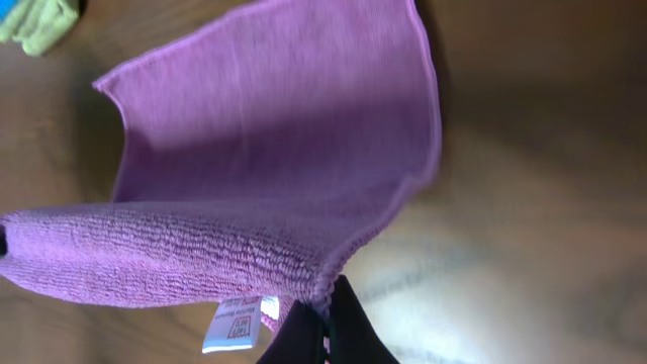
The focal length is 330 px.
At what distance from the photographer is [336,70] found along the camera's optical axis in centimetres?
20.3

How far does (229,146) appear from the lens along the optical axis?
0.252 m

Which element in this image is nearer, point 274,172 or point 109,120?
point 274,172

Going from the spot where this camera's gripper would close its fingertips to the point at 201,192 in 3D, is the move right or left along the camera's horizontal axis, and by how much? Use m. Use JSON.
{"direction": "left", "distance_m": 0.097}

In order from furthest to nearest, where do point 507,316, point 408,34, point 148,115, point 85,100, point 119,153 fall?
point 85,100 > point 119,153 > point 148,115 > point 408,34 > point 507,316

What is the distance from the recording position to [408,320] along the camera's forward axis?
0.187 meters

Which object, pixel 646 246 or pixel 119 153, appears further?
pixel 119 153

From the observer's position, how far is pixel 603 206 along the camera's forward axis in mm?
140

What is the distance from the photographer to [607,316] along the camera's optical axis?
14.1 cm

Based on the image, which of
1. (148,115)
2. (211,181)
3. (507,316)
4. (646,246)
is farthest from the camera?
(148,115)

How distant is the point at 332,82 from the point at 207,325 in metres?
0.223

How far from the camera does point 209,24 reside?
26.3cm

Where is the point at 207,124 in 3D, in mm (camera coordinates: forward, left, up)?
(263, 91, 45)

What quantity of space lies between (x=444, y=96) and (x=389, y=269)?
0.333 ft

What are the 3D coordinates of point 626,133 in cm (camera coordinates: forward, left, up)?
(13.6, -12.8, 1.9)

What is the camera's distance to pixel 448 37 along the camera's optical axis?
0.172 meters

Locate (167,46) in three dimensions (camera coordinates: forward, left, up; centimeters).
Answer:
(29.6, 13.9, 12.2)

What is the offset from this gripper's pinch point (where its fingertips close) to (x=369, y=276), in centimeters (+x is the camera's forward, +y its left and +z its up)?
(10.4, -3.0, -2.3)

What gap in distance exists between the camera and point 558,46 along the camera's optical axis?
0.147m

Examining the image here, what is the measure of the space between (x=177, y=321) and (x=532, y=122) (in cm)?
31.5

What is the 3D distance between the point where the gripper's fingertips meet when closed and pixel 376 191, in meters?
0.097

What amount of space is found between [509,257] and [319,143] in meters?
0.122

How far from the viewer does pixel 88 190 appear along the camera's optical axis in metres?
0.382

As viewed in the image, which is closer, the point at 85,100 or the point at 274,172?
the point at 274,172

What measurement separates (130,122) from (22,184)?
1.058ft

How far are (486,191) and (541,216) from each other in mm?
26

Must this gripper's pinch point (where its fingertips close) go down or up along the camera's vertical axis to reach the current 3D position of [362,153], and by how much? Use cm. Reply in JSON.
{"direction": "up", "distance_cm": 5.1}
